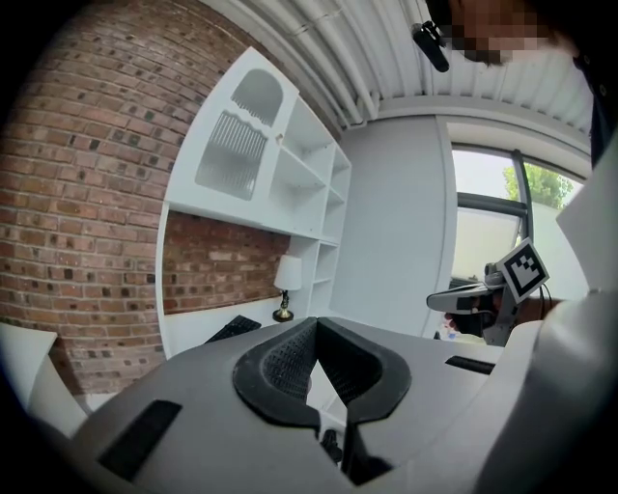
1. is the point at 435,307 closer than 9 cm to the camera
No
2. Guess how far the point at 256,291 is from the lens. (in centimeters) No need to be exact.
Approximately 88 cm
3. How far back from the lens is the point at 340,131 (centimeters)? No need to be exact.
Approximately 145 cm
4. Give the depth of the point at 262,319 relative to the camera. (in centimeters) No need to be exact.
Approximately 73 cm
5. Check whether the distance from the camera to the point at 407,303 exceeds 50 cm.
Yes
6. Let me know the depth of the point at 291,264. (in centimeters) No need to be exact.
Approximately 77 cm
